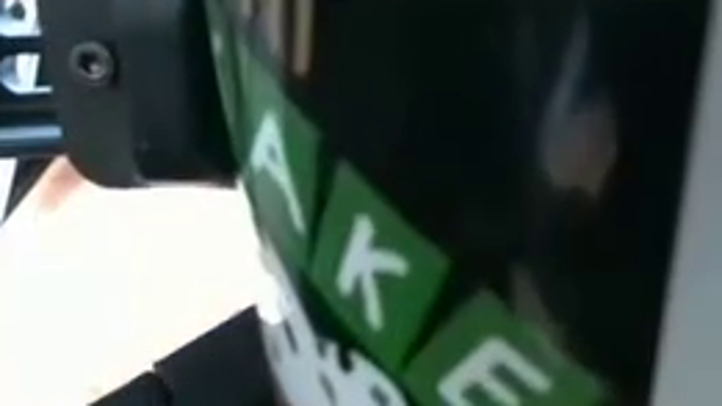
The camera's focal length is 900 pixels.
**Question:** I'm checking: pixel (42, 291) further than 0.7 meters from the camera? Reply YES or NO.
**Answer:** NO.

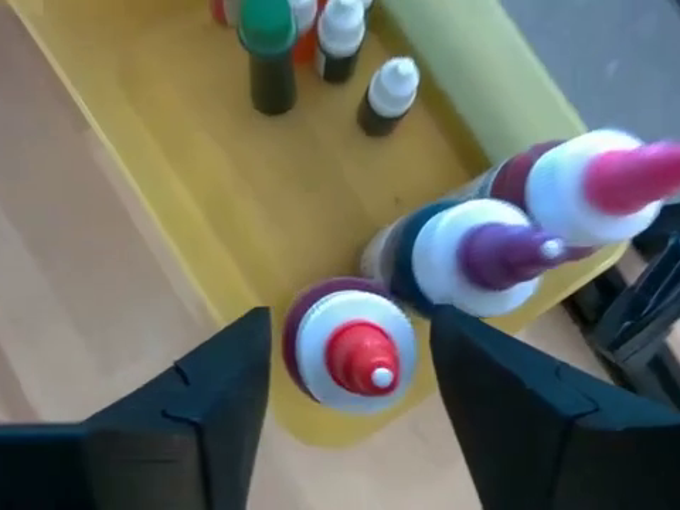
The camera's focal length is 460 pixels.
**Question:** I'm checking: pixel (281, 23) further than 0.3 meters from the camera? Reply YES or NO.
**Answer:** NO.

